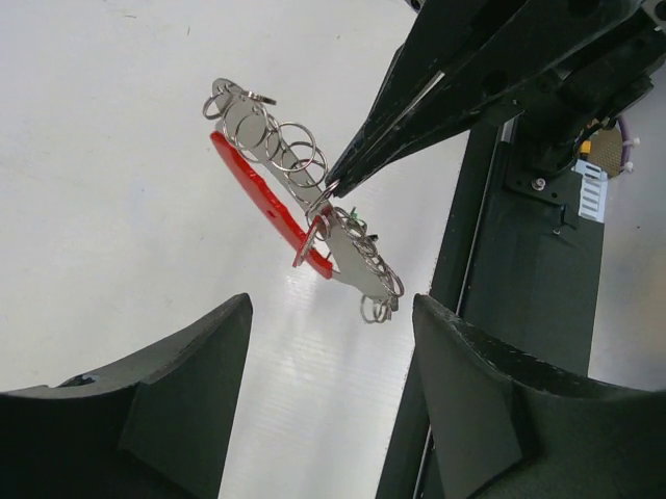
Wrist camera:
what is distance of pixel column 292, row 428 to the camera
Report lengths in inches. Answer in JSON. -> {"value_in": 13.7}
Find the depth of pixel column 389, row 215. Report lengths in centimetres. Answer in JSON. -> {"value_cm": 41.8}
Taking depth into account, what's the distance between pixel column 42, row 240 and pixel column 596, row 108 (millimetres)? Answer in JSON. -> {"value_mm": 521}
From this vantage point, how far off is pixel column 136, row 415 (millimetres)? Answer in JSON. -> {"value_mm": 64}
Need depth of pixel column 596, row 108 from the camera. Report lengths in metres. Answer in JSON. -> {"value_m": 0.366}
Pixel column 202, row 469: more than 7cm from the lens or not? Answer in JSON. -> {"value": true}
